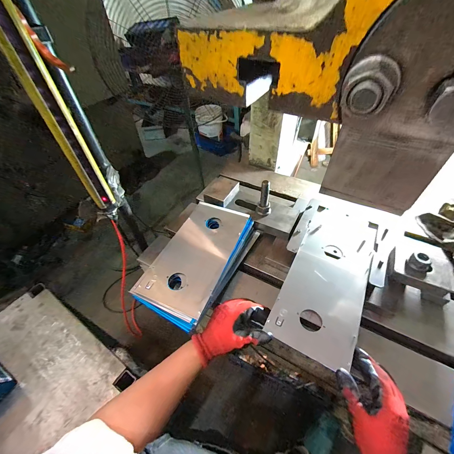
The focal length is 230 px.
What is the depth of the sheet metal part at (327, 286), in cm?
47.9
